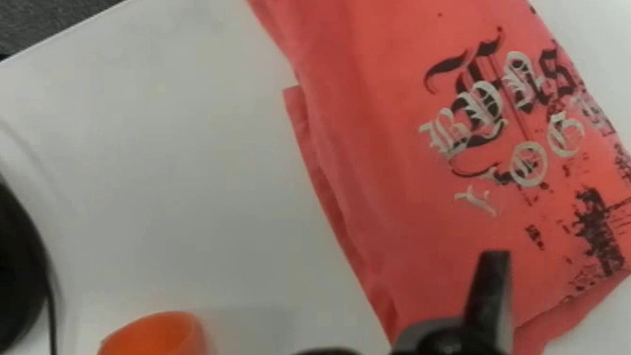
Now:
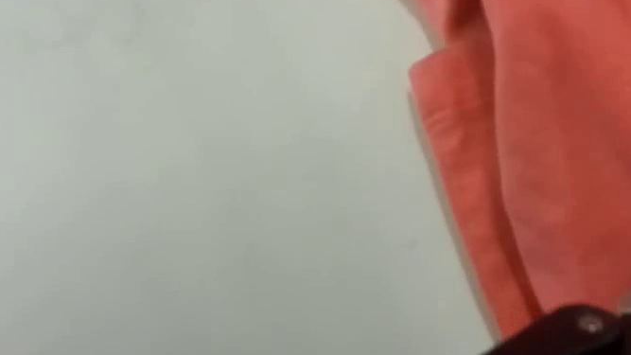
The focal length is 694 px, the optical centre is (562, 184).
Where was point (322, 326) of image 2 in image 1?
[249, 194]
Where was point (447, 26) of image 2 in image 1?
[296, 73]
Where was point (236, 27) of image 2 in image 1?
[199, 58]
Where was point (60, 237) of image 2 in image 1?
[130, 149]
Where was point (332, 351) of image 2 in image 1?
[255, 205]
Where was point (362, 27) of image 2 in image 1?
[259, 61]
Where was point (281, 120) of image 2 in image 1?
[224, 103]
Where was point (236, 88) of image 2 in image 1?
[202, 87]
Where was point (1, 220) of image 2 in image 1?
[103, 139]
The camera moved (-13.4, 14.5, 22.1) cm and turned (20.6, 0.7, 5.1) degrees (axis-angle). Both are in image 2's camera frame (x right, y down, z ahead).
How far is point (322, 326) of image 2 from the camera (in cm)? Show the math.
Same point in image 1: (249, 194)
Lens distortion: small
Corrected for the turn = (249, 194) rotated by (-20.6, -0.7, -5.1) degrees = (226, 489)
Shift in y = 489 - 326 = 163 px
Pixels from centre = 489 - 184 = 305 px
Depth = (focal length · move down - pixels from centre · move ahead) / shift = (694 · 14.5 - 305 · 22.1) / 163 = (10063 - 6740.5) / 163 = 3322.5 / 163 = 20.4 cm
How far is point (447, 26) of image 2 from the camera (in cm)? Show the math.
Same point in image 1: (296, 73)
Lens distortion: small
Corrected for the turn = (296, 73) rotated by (-20.6, -0.7, -5.1) degrees = (285, 350)
Shift in y = 350 - 26 = 324 px
Pixels from centre = 350 - 184 = 166 px
Depth = (focal length · move down - pixels from centre · move ahead) / shift = (694 · 14.5 - 166 · 22.1) / 324 = (10063 - 3668.6) / 324 = 6394.4 / 324 = 19.7 cm
